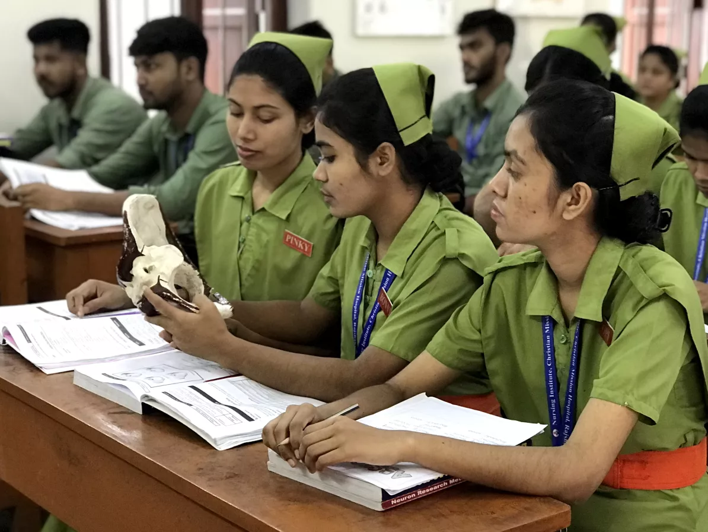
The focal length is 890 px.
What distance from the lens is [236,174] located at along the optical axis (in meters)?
2.21

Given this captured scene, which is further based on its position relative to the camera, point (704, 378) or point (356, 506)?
point (704, 378)

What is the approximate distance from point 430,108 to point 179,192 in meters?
1.52

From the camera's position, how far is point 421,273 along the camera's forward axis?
1643 millimetres

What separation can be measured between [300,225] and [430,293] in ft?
1.78

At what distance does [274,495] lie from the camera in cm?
113

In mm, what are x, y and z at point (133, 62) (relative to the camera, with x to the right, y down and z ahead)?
(-870, -804, 3527)

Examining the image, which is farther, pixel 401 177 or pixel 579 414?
pixel 401 177

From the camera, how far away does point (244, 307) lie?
192cm

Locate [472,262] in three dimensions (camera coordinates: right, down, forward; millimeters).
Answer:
(216, -7, 1622)

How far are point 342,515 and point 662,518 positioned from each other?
1.74ft

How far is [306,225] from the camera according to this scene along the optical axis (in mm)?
2070

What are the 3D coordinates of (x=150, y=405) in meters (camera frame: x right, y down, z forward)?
(-0.32, 0.22, 1.39)

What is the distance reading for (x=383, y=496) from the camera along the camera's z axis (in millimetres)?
1073

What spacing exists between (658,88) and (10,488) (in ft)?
15.7

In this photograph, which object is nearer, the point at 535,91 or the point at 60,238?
the point at 535,91

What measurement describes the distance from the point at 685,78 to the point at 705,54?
0.23 metres

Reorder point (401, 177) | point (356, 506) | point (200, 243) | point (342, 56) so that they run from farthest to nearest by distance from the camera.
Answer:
point (342, 56), point (200, 243), point (401, 177), point (356, 506)

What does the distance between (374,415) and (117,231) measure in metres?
1.71

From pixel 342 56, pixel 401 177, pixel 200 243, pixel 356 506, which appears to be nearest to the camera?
pixel 356 506

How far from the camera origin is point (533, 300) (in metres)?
1.39

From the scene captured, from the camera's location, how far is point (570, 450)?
45.6 inches

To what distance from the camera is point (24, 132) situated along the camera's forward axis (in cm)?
430
